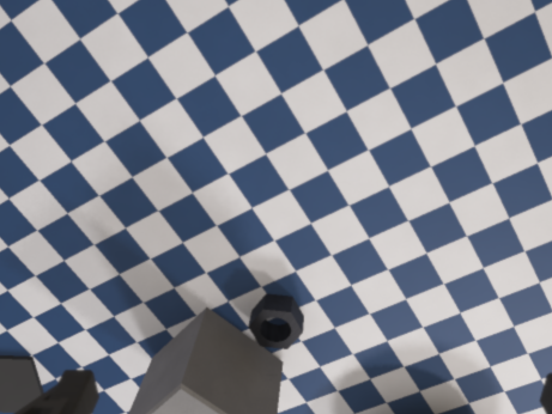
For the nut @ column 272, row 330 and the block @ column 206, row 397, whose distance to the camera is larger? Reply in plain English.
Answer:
Of the pair the nut @ column 272, row 330 and the block @ column 206, row 397, the one farther out is the nut.
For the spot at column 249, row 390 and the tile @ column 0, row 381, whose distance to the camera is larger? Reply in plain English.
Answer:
Of the pair the spot at column 249, row 390 and the tile @ column 0, row 381, the one farther out is the tile @ column 0, row 381.
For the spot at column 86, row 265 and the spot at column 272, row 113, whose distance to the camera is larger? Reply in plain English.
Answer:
Of the pair the spot at column 86, row 265 and the spot at column 272, row 113, the one farther out is the spot at column 86, row 265.
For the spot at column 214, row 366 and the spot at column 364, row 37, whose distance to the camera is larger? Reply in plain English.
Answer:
Of the pair the spot at column 214, row 366 and the spot at column 364, row 37, the one farther out is the spot at column 214, row 366.
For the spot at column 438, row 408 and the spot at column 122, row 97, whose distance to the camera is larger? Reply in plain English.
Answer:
Of the pair the spot at column 438, row 408 and the spot at column 122, row 97, the one farther out is the spot at column 438, row 408.
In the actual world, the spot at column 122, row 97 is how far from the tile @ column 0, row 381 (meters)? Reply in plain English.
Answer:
Straight-line distance, the spot at column 122, row 97 to the tile @ column 0, row 381: 0.21 meters.
